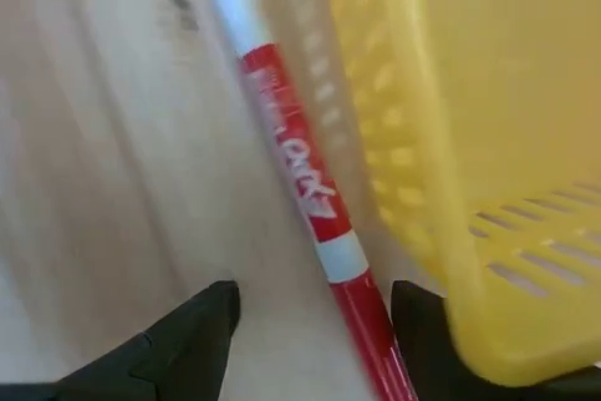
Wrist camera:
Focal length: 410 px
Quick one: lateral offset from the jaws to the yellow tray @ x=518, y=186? Best guess: 5.2 centimeters right.
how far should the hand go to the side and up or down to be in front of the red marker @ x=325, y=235 Adjust 0.2 centimeters right and 2.1 centimeters up.
